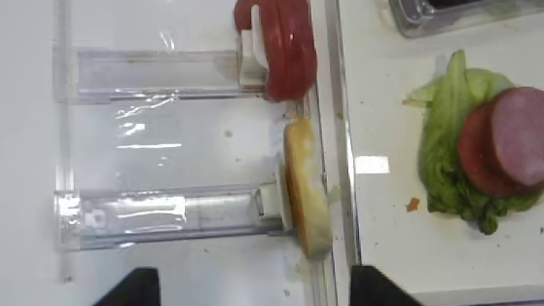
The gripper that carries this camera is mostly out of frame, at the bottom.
The off-center distance of the tray stand tomato slices seen at (279,37) from the gripper centerline is 0.7 inches to the right.
According to the wrist camera, the tray stand tomato slices seen at (279,37) sit relative to the claw's center line at 2.0 inches up.
The tray stand tomato slices seen at (279,37) are at a depth of 11.9 inches.
